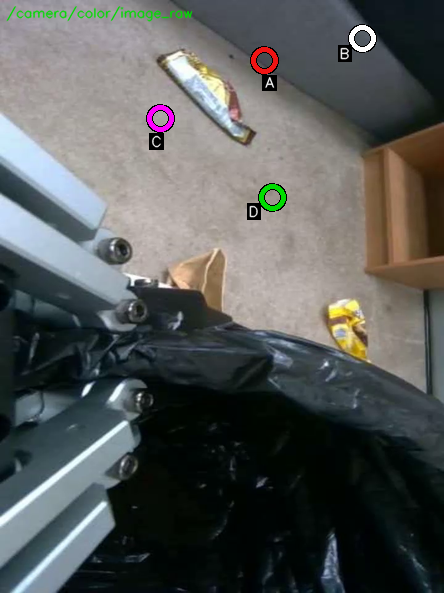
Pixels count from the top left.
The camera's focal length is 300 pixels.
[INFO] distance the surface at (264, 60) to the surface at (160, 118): 322 mm.
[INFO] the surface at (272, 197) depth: 698 mm.
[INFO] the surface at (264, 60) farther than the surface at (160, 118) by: 154 mm.
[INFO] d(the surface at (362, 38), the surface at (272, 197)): 364 mm.
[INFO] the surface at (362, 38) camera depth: 647 mm.
